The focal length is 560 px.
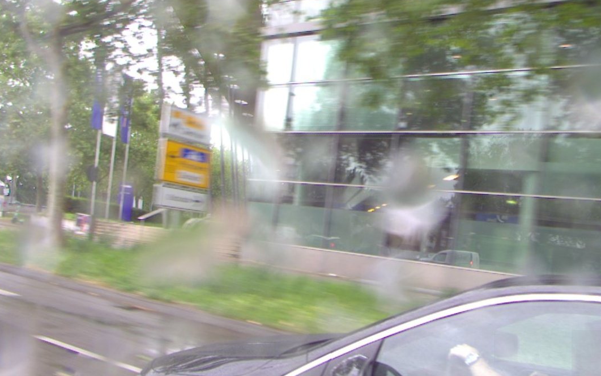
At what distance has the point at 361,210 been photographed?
74.5 m

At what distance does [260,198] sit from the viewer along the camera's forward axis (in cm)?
1376

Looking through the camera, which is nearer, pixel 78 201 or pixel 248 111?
pixel 248 111

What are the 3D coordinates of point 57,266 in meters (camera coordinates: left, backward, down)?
(5.56, -13.31, 1.76)

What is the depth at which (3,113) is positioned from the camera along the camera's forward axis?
4871 cm

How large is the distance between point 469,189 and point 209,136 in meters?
9.18

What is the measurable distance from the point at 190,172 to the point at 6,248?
18.9 feet

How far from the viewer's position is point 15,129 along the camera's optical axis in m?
43.0

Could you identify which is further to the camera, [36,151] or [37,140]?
[36,151]

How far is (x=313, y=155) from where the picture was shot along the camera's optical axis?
30.0 m

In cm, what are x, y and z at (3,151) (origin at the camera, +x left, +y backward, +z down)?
(2330, -4692, -261)

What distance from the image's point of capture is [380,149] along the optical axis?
105ft

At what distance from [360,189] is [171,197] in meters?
9.57

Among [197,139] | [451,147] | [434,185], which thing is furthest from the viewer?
[451,147]

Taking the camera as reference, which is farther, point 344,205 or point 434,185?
point 344,205

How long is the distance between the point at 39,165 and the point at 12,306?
144 feet

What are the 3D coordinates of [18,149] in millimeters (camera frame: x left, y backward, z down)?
(20727, -43874, -2583)

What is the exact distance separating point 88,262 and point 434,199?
21.4 metres

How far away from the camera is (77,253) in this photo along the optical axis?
15926 millimetres

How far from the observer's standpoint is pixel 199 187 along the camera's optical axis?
13.8 meters

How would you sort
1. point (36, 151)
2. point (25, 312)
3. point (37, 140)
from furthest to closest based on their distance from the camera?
point (36, 151) → point (37, 140) → point (25, 312)

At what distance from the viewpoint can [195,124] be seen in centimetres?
1366

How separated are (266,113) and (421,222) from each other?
2651 centimetres
